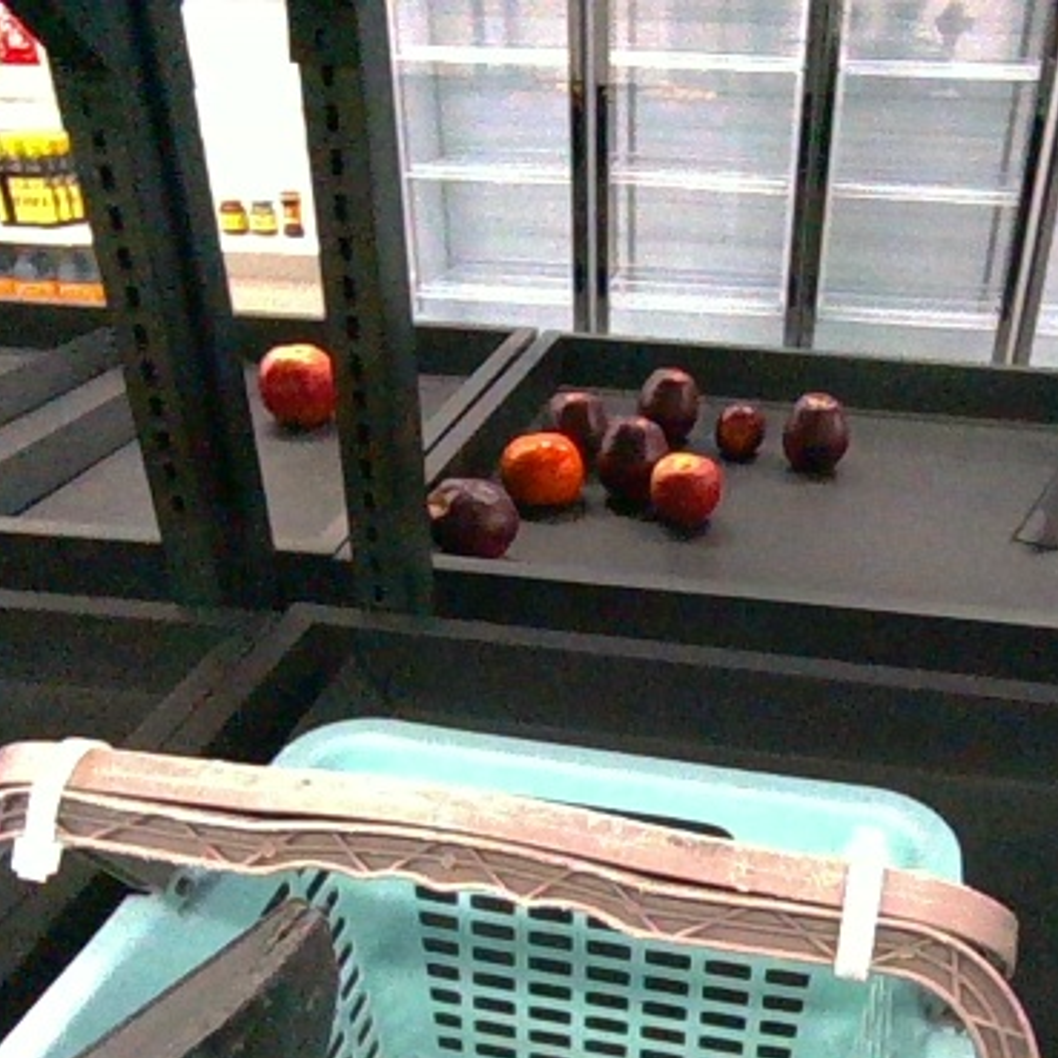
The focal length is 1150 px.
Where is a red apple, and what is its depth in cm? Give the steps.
Location: (686, 480)
Opposite edges: (686, 454), (686, 529)
Size in the image = 529 − 454 = 75 px
Physical size ≈ 7.7 cm
Depth = focal length × physical size ÷ size in the image = 1150 × 7.7 ÷ 75 = 118.1 cm
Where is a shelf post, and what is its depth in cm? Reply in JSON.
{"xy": [368, 93], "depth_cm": 67.5}
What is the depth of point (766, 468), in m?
1.371
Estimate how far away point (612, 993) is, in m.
0.544
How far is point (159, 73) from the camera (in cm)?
71.9
